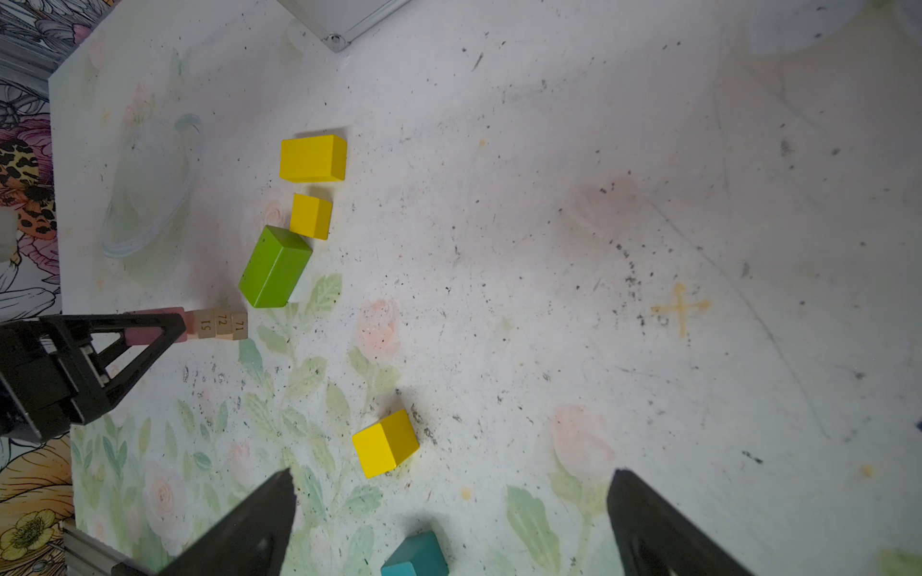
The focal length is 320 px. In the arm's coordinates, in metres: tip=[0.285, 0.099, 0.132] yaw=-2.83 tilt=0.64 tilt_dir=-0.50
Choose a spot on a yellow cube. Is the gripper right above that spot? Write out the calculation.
Yellow cube: at (385, 442)
Where the gripper would land: (537, 386)
Offset right in the picture ≈ -0.093 m
Offset up in the picture ≈ -0.038 m
Picture right, in the arm's axes = (cos(yaw), sin(yaw)) = (cos(-2.83), sin(-2.83)) = (-0.952, -0.307)
Picture up, in the arm's axes = (-sin(yaw), cos(yaw)) = (0.307, -0.952)
Move = offset right × picture right + offset up × picture up = -0.093 × (-0.952, -0.307) + (-0.038) × (0.307, -0.952) = (0.077, 0.065) m
Goal = tip + move = (0.285, 0.099) + (0.077, 0.065) = (0.362, 0.164) m
Length of the move = √(0.077² + 0.065²) = 0.101 m
Lined up (within 0.02 m)? 0.101 ≥ 0.02, so no
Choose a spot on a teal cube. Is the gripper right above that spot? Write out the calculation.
Teal cube: at (418, 558)
Where the gripper would land: (537, 386)
Offset right in the picture ≈ -0.074 m
Offset up in the picture ≈ -0.112 m
Picture right, in the arm's axes = (cos(yaw), sin(yaw)) = (cos(-2.83), sin(-2.83)) = (-0.952, -0.307)
Picture up, in the arm's axes = (-sin(yaw), cos(yaw)) = (0.307, -0.952)
Move = offset right × picture right + offset up × picture up = -0.074 × (-0.952, -0.307) + (-0.112) × (0.307, -0.952) = (0.036, 0.129) m
Goal = tip + move = (0.285, 0.099) + (0.036, 0.129) = (0.321, 0.228) m
Length of the move = √(0.036² + 0.129²) = 0.134 m
Lined up (within 0.02 m)? 0.134 ≥ 0.02, so no
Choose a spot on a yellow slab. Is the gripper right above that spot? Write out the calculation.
Yellow slab: at (312, 210)
Where the gripper would land: (537, 386)
Offset right in the picture ≈ -0.177 m
Offset up in the picture ≈ 0.118 m
Picture right, in the arm's axes = (cos(yaw), sin(yaw)) = (cos(-2.83), sin(-2.83)) = (-0.952, -0.307)
Picture up, in the arm's axes = (-sin(yaw), cos(yaw)) = (0.307, -0.952)
Move = offset right × picture right + offset up × picture up = -0.177 × (-0.952, -0.307) + 0.118 × (0.307, -0.952) = (0.205, -0.058) m
Goal = tip + move = (0.285, 0.099) + (0.205, -0.058) = (0.490, 0.041) m
Length of the move = √(0.205² + (-0.058)²) = 0.213 m
Lined up (within 0.02 m)? 0.213 ≥ 0.02, so no
